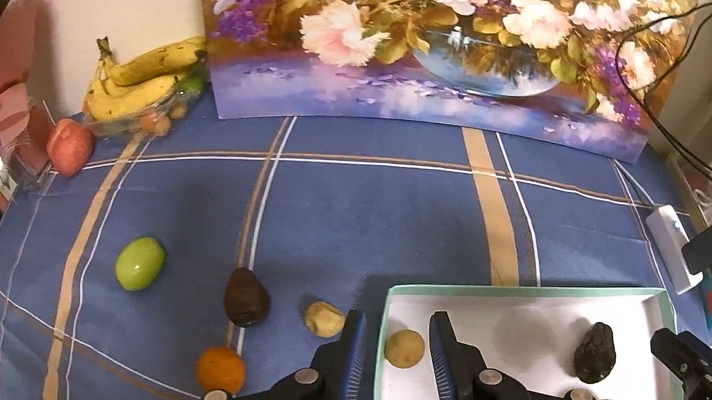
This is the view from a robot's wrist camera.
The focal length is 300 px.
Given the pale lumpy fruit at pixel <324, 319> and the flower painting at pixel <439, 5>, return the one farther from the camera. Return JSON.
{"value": "flower painting"}

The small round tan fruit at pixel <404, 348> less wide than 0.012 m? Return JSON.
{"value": false}

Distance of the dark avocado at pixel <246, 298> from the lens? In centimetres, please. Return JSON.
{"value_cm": 18.4}

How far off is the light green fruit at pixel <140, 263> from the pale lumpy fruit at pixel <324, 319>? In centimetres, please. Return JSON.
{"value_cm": 16.2}

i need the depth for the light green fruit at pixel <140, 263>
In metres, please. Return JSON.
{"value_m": 0.180}

